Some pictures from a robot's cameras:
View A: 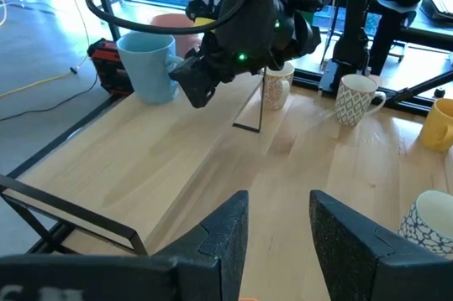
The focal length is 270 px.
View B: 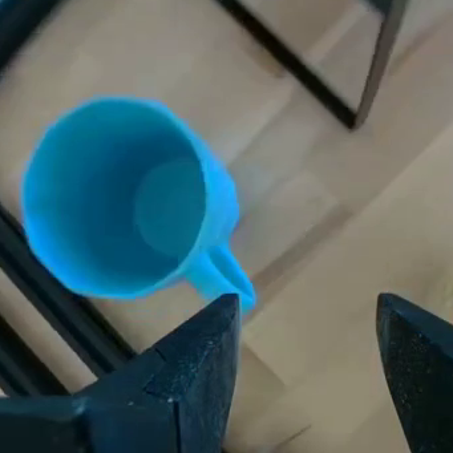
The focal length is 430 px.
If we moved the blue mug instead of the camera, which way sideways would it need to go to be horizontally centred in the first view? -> Right.
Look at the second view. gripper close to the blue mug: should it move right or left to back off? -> Right.
